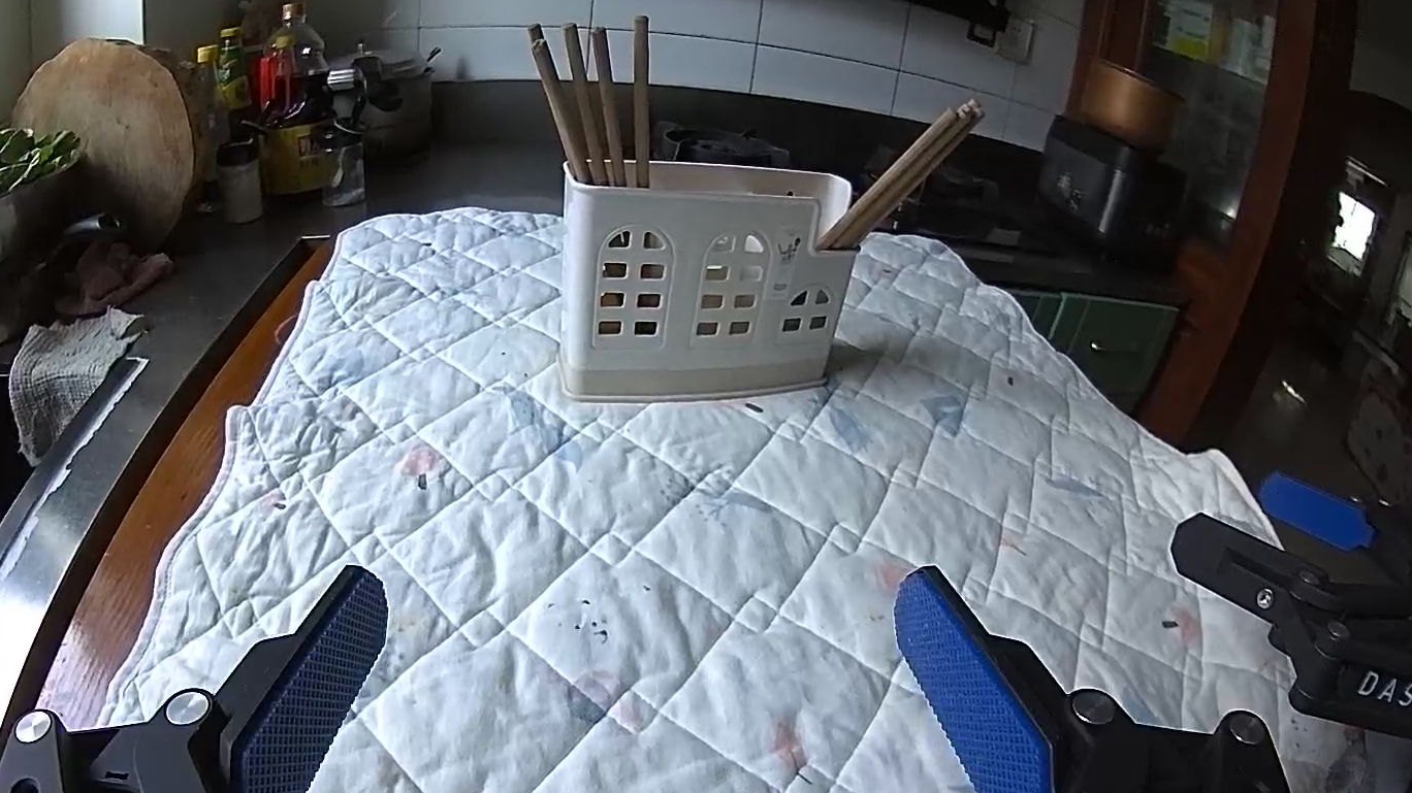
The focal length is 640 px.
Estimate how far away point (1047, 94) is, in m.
1.193
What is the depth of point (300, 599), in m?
0.259
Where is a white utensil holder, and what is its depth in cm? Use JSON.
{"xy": [700, 283], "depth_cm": 37.6}
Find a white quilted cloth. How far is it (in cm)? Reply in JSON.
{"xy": [643, 729], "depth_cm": 22.8}
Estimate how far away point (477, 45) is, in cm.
104.1
